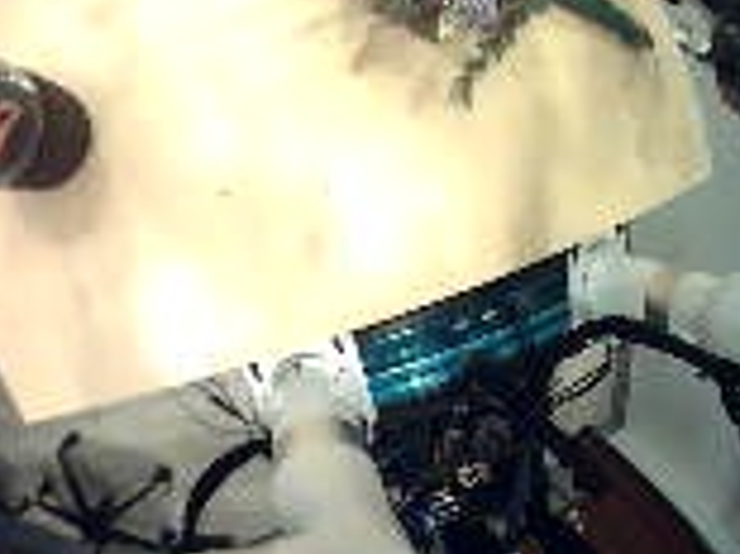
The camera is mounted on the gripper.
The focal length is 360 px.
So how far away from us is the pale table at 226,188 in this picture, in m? 0.333 meters
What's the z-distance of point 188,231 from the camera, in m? 0.329 meters
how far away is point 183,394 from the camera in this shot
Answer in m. 1.077 meters
